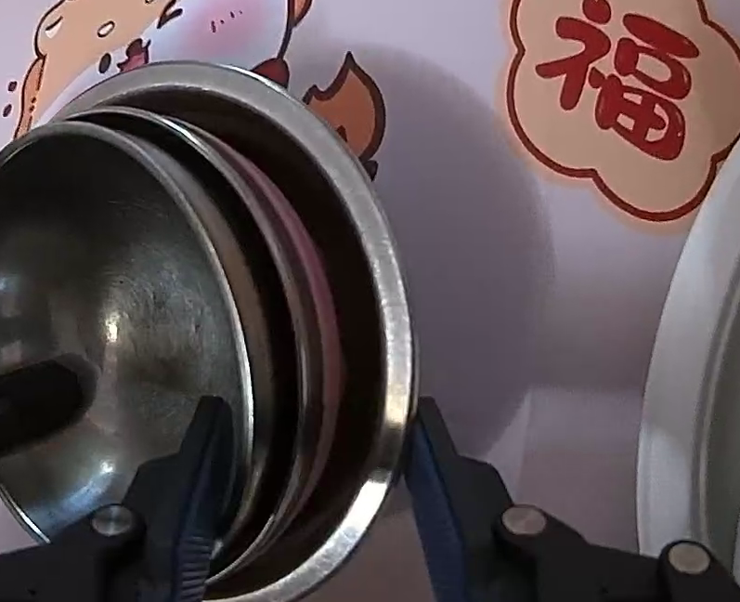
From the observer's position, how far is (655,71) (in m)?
0.15

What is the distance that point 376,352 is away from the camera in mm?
118

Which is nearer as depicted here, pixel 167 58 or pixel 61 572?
pixel 61 572

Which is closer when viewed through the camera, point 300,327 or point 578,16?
point 300,327

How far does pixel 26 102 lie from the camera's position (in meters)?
0.25

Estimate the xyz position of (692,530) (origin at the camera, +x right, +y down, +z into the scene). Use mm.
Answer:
(88, 63, 127)

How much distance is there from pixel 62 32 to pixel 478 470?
0.939ft

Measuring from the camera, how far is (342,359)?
0.386 ft

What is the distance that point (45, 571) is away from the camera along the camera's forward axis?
6.2cm

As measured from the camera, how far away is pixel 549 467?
6.27 inches

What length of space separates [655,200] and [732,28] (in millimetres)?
65

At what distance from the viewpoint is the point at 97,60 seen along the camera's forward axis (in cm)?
23.0

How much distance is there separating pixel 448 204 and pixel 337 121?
0.05m

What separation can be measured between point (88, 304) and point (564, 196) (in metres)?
0.14

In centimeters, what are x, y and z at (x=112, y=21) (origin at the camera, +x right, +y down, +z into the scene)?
(-12.1, -13.3, 22.7)

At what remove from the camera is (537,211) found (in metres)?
0.16

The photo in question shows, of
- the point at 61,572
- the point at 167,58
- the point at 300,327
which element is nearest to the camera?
the point at 61,572

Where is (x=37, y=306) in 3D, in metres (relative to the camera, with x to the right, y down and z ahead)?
(-0.096, 0.003, 0.145)

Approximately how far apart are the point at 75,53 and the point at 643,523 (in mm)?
305

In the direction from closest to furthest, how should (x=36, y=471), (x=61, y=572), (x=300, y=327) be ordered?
(x=61, y=572)
(x=300, y=327)
(x=36, y=471)

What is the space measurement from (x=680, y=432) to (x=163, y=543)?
12.4cm

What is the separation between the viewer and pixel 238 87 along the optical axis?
0.12 metres

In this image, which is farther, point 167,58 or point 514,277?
point 167,58
